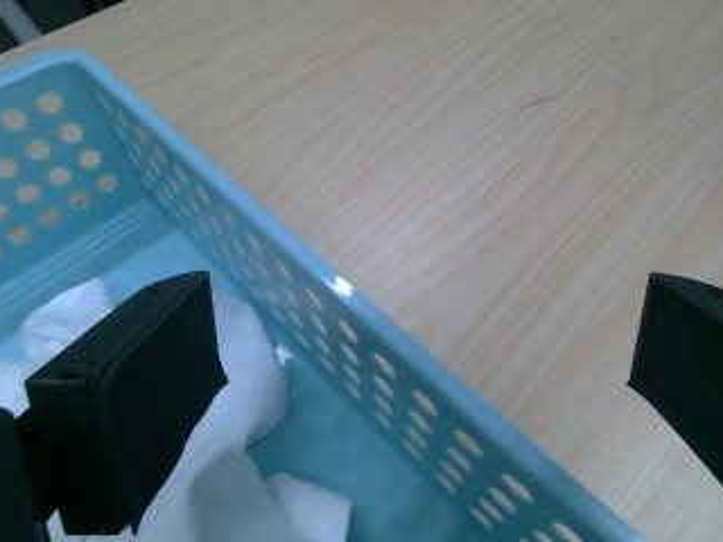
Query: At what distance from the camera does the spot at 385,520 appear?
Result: 18 cm, roughly.
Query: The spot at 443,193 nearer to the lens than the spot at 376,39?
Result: yes
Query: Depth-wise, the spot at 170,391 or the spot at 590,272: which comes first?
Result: Pretty sure it's the spot at 170,391.
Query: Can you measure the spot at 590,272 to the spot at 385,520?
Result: Roughly 15 cm.
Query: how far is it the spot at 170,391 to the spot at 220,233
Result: Straight line: 12 cm.
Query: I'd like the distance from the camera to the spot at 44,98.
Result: Looks like 21 cm.
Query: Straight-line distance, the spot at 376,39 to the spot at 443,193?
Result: About 15 cm, straight-line.
